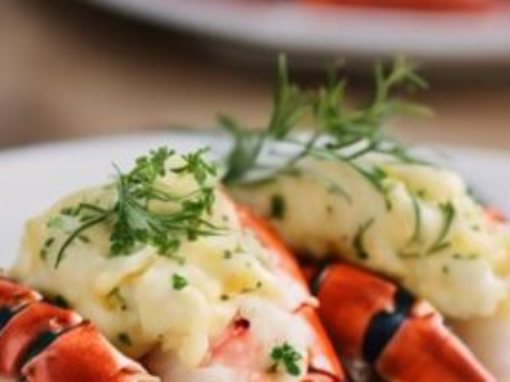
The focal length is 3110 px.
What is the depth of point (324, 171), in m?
0.749
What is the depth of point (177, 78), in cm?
107.1
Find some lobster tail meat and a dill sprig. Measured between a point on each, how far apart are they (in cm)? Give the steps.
Lobster tail meat: at (151, 356), depth: about 70.4 cm
Dill sprig: at (326, 128), depth: about 75.6 cm
Gap in the image plane: about 7.0 cm
Depth gap = 75.6 - 70.4 = 5.2 cm
Straight-line distance = sqrt(gap in the image plane^2 + depth gap^2) = sqrt(7.0^2 + 5.2^2) = 8.7 cm
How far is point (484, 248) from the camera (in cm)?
73.2
